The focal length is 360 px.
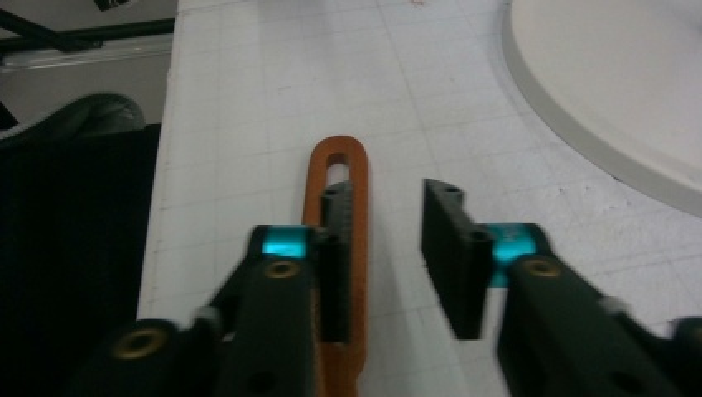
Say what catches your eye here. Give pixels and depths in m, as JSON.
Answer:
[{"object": "handle", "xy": [336, 144], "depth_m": 0.157}]

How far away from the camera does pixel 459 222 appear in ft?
0.253

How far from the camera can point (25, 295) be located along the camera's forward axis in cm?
20.5

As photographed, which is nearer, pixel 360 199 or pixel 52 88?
pixel 360 199

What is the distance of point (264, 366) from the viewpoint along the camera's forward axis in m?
0.047

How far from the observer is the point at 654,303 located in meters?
0.122

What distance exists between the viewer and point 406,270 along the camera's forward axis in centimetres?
13.2

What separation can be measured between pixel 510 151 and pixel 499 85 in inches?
1.64

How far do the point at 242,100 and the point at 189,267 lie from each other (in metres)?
0.087

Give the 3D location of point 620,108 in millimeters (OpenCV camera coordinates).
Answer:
(116, -38, 154)

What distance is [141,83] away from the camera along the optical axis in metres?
1.123

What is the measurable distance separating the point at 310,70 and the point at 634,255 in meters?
0.164

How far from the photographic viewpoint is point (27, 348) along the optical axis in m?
0.195

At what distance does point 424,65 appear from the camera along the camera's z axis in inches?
7.40

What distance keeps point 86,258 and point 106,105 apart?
0.181m

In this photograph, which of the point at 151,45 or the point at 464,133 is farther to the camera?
the point at 151,45

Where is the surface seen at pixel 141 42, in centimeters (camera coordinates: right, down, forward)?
(-71.6, -53.3, 122.2)

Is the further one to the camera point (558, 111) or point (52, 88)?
point (52, 88)
